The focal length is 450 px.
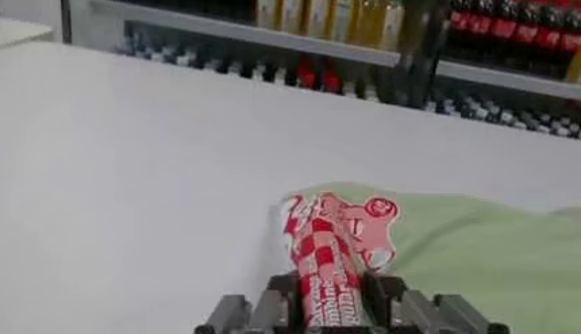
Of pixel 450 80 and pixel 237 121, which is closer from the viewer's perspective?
pixel 237 121

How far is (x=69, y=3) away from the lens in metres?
1.183

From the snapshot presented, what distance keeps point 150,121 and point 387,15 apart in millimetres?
1036

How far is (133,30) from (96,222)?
4.748ft

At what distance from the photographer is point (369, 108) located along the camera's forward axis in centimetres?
50.6

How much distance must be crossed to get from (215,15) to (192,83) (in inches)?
33.78

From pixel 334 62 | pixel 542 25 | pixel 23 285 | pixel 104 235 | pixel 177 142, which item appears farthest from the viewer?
pixel 334 62

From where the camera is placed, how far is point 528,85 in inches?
50.23

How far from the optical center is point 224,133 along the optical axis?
38.2cm

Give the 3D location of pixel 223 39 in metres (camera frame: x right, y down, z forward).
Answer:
(-0.221, -0.423, 1.502)

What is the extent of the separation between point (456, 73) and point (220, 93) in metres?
0.994

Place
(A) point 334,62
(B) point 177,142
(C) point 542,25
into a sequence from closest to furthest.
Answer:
(B) point 177,142, (C) point 542,25, (A) point 334,62

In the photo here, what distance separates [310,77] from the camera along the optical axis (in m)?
1.346

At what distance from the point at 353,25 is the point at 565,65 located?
659mm

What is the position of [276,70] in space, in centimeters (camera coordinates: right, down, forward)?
(-4.4, -31.2, 146.2)

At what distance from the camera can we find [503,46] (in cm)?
128.3

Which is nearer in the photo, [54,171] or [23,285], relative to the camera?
[23,285]

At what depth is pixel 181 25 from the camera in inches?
49.14

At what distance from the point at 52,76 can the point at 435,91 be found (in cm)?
131.7

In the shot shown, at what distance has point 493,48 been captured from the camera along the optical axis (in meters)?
1.289

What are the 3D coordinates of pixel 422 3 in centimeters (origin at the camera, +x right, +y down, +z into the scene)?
(35.4, -43.7, 117.6)

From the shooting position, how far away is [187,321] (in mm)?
195

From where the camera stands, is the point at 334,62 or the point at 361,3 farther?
the point at 334,62
